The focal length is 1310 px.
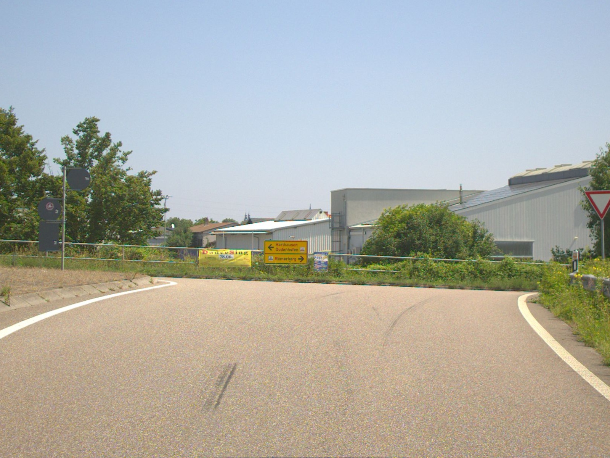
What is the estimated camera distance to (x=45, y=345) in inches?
517

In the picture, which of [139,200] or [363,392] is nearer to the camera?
[363,392]

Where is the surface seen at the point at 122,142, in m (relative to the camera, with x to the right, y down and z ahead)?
(-7.79, -3.68, 55.77)

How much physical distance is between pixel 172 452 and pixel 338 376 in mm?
3812

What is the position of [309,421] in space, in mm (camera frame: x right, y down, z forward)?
(28, 1340, 9185)

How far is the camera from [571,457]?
326 inches

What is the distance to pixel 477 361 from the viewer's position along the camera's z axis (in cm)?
1357

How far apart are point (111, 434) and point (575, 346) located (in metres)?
8.57

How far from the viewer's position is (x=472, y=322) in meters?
18.8

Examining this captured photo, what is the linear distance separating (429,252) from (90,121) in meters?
15.4

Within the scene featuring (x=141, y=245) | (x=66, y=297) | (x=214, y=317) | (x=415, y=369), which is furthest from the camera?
(x=141, y=245)

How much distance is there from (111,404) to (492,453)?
2952 millimetres

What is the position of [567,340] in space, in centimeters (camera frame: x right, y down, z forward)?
(332, 140, 1650)

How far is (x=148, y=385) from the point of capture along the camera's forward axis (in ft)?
35.2

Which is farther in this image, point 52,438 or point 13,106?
point 13,106

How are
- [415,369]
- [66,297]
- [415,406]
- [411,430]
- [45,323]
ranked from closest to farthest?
1. [411,430]
2. [415,406]
3. [415,369]
4. [45,323]
5. [66,297]

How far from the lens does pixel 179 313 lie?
58.9ft

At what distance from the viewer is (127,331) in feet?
49.0

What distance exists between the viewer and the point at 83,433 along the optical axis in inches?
337

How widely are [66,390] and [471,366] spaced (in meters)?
4.44

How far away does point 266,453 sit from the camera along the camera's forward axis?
7.96m

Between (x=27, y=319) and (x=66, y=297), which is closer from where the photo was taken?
(x=27, y=319)

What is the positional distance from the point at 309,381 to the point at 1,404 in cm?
276
